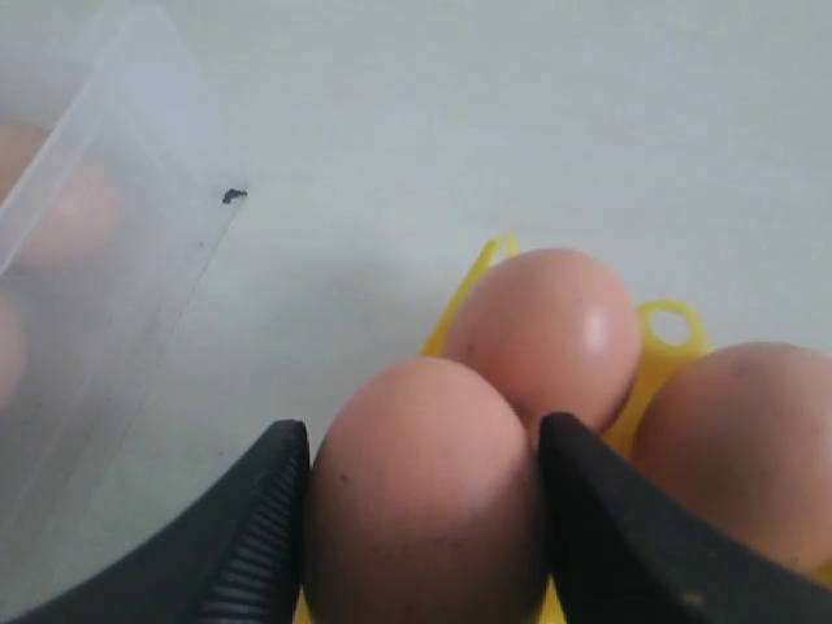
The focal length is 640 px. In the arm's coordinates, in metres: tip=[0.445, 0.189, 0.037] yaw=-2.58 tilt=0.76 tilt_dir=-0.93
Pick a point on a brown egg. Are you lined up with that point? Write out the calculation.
Brown egg: pixel (424, 501)
Going straight down, the gripper lands at: (421, 465)
Error right in the image ~ 0.001 m
Error up in the image ~ -0.009 m
Image right, in the arm's axes = (cos(yaw), sin(yaw)) = (cos(-2.58), sin(-2.58)) = (-0.846, -0.533)
Image up, in the arm's axes = (-sin(yaw), cos(yaw)) = (0.533, -0.846)
Move = error right * image right + error up * image up = 0.001 * (-0.846, -0.533) + (-0.009) * (0.533, -0.846) = (-0.006, 0.007) m
New position = tip + move = (0.445, 0.189) + (-0.006, 0.007) = (0.439, 0.196) m
Length of the move = sqrt((-0.006)**2 + 0.007**2) = 0.009 m
Lined up (within 0.02 m)? 0.009 < 0.02, so yes
